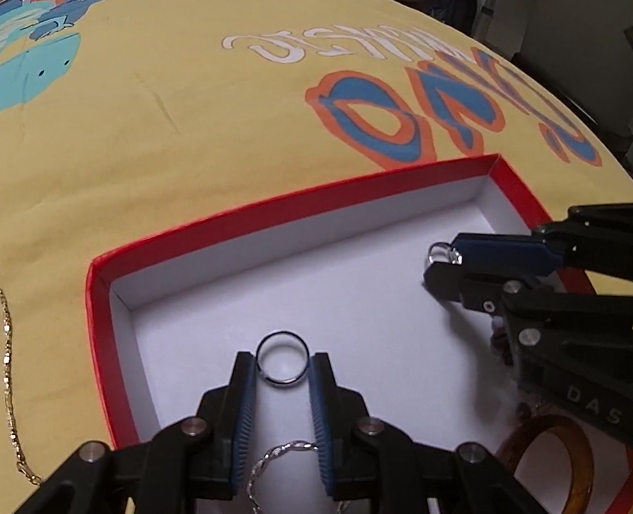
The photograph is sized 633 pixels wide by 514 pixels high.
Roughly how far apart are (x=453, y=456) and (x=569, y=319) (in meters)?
0.057

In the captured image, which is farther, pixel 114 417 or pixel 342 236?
pixel 342 236

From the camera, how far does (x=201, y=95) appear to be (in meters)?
0.205

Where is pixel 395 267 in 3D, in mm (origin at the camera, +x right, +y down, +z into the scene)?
(36, 4, 152)

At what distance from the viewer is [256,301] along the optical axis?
132 millimetres

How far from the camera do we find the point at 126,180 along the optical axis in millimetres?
153

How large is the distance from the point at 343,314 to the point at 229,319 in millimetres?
46

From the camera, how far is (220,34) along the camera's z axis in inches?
11.34

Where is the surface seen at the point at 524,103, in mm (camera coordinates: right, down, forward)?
(230, -168, 288)

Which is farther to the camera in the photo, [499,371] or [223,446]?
[499,371]

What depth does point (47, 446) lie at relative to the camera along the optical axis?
8.6 cm

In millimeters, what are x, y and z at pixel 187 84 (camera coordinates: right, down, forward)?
(-93, -131, 215)

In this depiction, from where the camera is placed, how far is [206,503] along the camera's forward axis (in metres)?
0.090

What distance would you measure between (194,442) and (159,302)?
70 millimetres

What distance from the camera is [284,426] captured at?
11.0cm

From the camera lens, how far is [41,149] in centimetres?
16.3

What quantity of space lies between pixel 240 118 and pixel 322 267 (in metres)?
0.113

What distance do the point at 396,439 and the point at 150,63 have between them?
0.319 metres

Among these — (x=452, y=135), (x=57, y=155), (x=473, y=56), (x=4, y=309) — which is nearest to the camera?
(x=4, y=309)

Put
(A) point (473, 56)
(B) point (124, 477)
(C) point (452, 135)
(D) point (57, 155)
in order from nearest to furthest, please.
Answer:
(B) point (124, 477) → (D) point (57, 155) → (C) point (452, 135) → (A) point (473, 56)

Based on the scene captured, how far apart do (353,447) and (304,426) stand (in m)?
0.045

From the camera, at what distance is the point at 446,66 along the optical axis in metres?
0.294

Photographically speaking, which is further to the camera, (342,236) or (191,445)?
(342,236)
